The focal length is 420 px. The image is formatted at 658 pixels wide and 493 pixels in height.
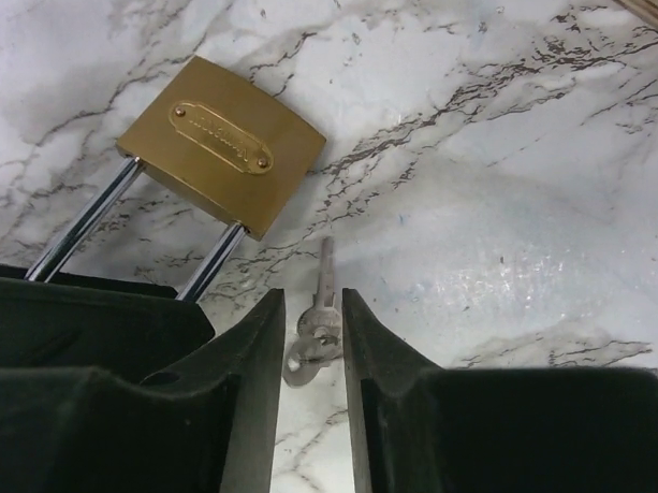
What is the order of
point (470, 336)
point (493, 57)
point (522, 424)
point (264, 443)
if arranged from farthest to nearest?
point (470, 336)
point (493, 57)
point (264, 443)
point (522, 424)

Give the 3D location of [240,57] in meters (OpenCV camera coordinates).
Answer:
(-0.034, -0.073, 0.161)

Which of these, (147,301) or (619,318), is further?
(619,318)

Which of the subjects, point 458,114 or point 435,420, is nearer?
point 435,420

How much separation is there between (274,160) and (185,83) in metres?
0.042

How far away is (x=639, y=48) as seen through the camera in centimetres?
14.8

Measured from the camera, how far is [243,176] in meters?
0.146

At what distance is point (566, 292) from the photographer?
166 millimetres

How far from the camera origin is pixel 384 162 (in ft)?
0.537

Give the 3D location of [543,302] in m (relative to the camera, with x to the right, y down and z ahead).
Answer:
(0.086, 0.022, 0.168)

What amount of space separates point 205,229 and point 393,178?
0.261ft

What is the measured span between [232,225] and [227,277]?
4.3 cm

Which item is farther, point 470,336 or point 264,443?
point 470,336

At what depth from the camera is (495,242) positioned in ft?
0.542

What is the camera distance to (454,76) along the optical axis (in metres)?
0.155

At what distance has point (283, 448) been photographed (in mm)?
192

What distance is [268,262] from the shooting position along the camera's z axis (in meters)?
0.176

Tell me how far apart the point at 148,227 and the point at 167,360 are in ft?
0.259

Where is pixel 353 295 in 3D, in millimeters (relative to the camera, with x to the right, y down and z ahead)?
(8, 16, 136)

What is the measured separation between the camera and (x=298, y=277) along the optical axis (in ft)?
0.576

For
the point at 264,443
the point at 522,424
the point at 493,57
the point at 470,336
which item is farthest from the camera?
the point at 470,336

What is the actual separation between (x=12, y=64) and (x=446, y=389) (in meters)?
0.213

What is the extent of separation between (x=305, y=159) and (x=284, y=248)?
3.9 cm
